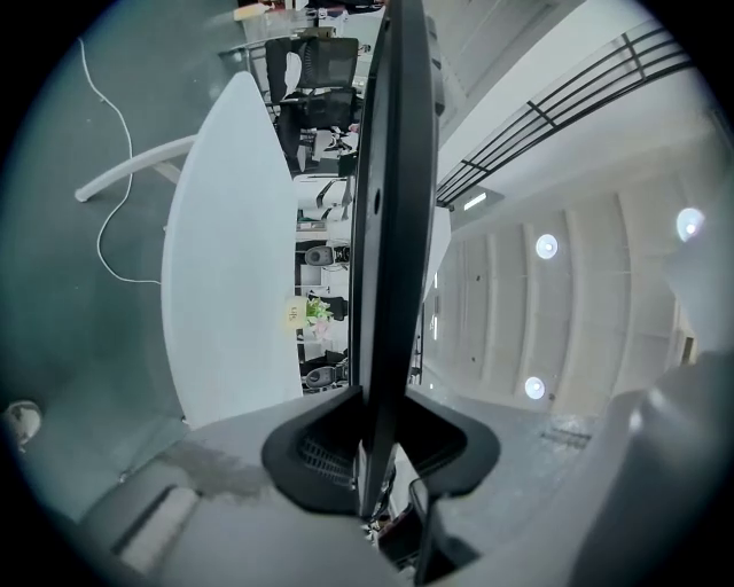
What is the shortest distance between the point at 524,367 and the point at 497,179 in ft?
15.352

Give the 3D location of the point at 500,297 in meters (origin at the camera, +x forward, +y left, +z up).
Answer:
(4.508, -3.894, -0.003)

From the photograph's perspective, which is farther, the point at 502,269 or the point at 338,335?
the point at 502,269

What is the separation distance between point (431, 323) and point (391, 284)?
8.096 m

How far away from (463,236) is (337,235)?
4.420 meters

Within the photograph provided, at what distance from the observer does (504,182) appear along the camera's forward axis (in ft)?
8.348

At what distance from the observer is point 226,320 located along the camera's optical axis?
22.1 centimetres

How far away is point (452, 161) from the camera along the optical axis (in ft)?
6.667

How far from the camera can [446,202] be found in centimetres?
355.0

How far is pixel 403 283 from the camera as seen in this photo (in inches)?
2.68

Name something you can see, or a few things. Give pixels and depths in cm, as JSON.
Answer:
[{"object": "keyboard", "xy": [395, 173], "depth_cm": 6.1}]

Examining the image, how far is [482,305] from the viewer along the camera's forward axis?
5.130 meters

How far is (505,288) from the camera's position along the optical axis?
14.296ft

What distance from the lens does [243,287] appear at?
10.97 inches

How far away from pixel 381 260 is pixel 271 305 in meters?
0.445

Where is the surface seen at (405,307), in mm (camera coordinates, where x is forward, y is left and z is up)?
(70, -14, -4)

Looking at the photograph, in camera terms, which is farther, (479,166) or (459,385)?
(459,385)
